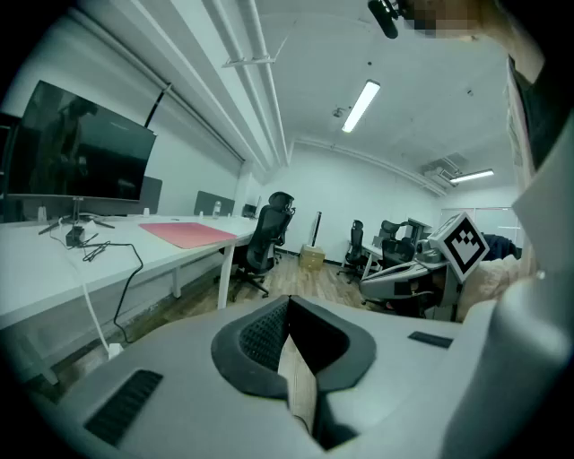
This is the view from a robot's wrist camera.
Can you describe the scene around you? I'm in an office-like room with white walls, exposed ceiling pipes and a wood-look floor. A long white desk on the left holds a large dark screen, some cables and a flat red sheet, with black office chairs further back. On the right there is a white block with a black-and-white square marker on it.
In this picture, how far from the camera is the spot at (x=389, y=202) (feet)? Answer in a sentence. The spot at (x=389, y=202) sits about 10.4 feet away.
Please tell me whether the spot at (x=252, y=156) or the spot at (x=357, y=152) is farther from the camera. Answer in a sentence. The farther one is the spot at (x=357, y=152).
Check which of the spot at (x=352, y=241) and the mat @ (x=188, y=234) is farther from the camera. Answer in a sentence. The spot at (x=352, y=241), it's more distant.
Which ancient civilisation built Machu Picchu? Machu Picchu was built by the Inca.
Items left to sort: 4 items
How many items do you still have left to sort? 4 items.
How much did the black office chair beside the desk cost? I can't tell that from the photo.
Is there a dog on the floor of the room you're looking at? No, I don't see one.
